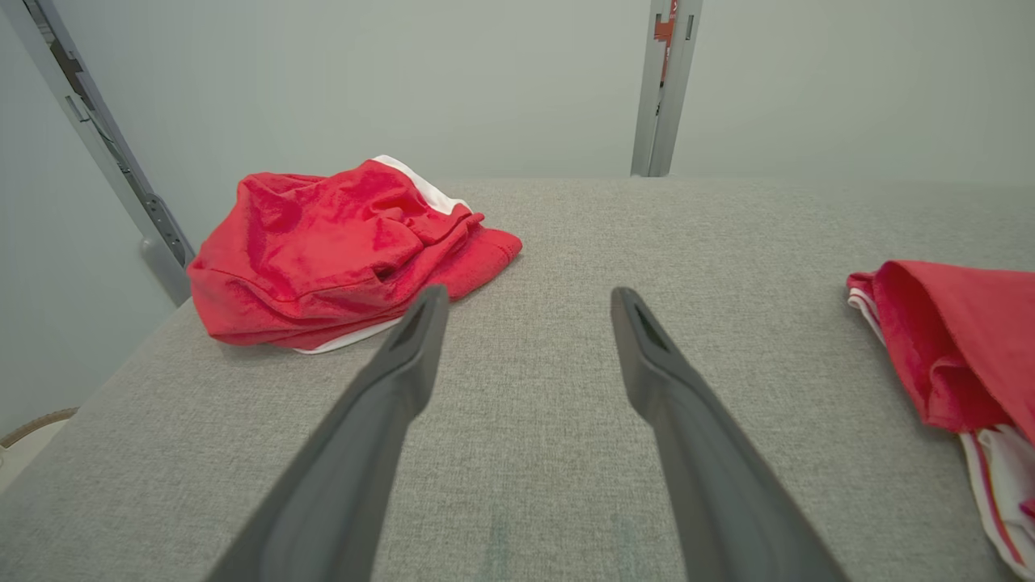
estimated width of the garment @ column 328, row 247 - 20 centimeters
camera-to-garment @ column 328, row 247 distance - 24 centimeters
